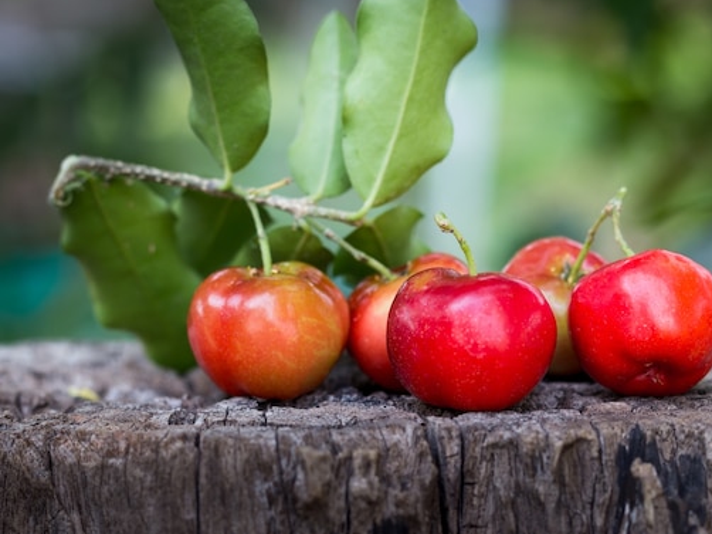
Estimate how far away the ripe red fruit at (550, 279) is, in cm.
30.2
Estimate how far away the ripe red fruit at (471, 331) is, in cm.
27.2
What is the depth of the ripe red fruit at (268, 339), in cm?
28.4
